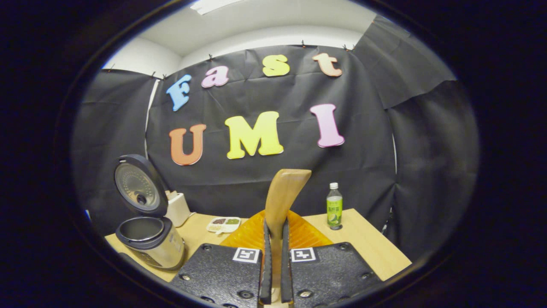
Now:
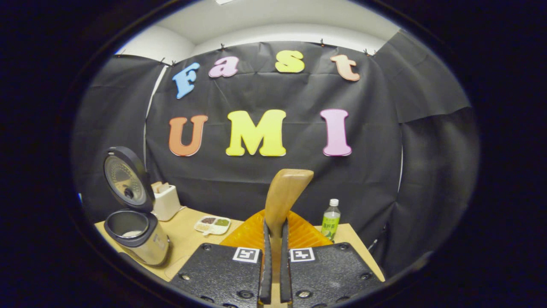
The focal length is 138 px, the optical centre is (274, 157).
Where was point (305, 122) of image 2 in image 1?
[297, 119]
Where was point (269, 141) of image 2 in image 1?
[267, 141]
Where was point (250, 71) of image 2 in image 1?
[240, 78]
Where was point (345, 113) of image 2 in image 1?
[333, 106]
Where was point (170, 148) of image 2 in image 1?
[173, 158]
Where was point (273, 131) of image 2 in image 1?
[269, 131]
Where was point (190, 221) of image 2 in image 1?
[201, 224]
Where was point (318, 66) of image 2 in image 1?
[302, 67]
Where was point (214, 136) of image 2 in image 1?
[214, 142]
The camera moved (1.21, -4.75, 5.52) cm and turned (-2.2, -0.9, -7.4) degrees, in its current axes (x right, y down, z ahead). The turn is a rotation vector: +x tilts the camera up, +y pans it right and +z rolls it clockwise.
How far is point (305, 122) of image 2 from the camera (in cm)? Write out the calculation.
Same point in image 1: (297, 119)
Lens distortion: too large to triangulate
Depth by eye ≈ 78.1 cm
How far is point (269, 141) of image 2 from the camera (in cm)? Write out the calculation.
Same point in image 1: (267, 141)
Lens distortion: small
Without the rotation = (267, 141) rotated by (2.2, 0.9, 7.4) degrees = (272, 135)
Parallax in y = 135 - 141 = -6 px, too small to triangulate
Depth by eye ≈ 80.3 cm
